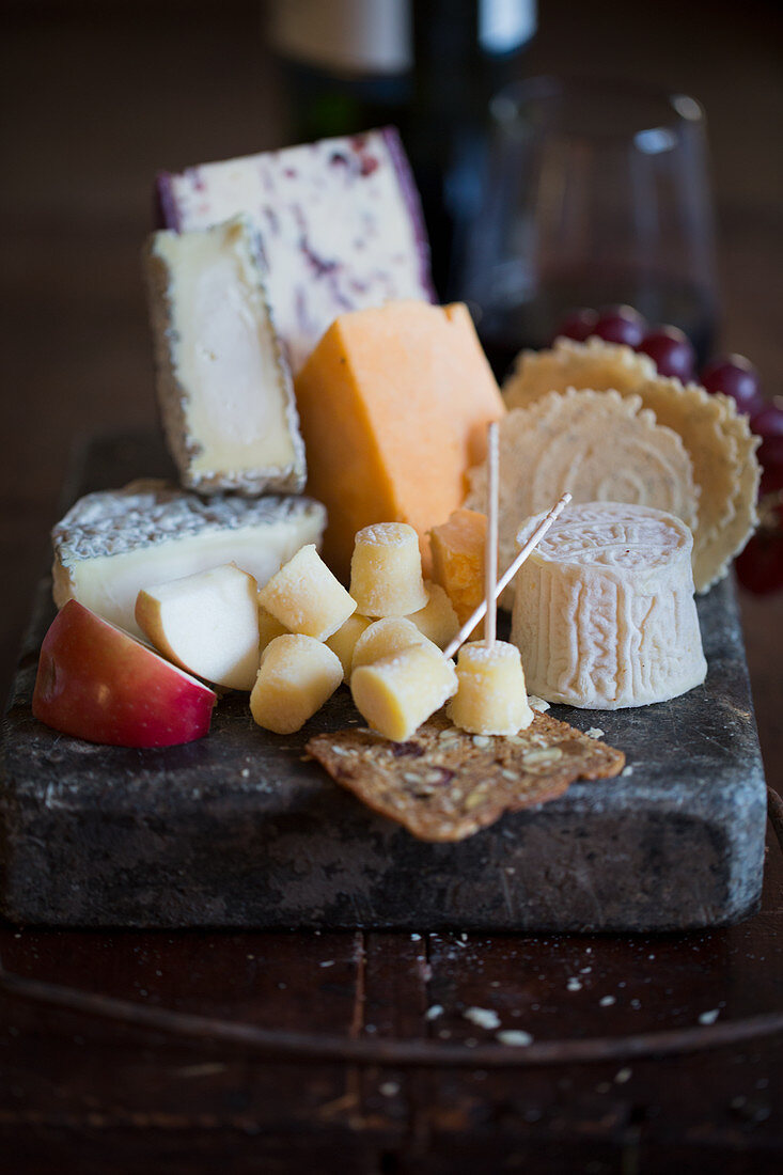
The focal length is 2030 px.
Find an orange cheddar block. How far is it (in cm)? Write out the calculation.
Position in the image: (393, 419)
Edges: (343, 578), (428, 303)
Size in the image = sqrt((428 - 343)^2 + (578 - 303)^2) = 288 px
True size: about 8.2 cm
Depth = focal length * true size / size in the image = 2030 * 8.2 / 288 = 57.8 cm
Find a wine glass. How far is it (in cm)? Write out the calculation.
Position in the image: (588, 214)
Edges: (487, 353), (677, 94)
Size in the image = sqrt((677 - 487)^2 + (353 - 94)^2) = 321 px
True size: about 12.3 cm
Depth = focal length * true size / size in the image = 2030 * 12.3 / 321 = 77.8 cm
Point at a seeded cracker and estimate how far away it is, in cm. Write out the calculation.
Position in the image: (463, 772)
Edges: (333, 777), (622, 765)
Size in the image = sqrt((622 - 333)^2 + (777 - 765)^2) = 289 px
True size: about 6.8 cm
Depth = focal length * true size / size in the image = 2030 * 6.8 / 289 = 47.8 cm
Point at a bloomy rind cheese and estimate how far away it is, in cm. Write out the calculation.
Position in the image: (213, 372)
Edges: (191, 233), (250, 496)
Size in the image = sqrt((250 - 191)^2 + (496 - 233)^2) = 270 px
True size: about 7.6 cm
Depth = focal length * true size / size in the image = 2030 * 7.6 / 270 = 57.1 cm
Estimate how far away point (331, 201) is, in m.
0.627
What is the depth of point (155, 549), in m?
0.536
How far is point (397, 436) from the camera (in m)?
0.567
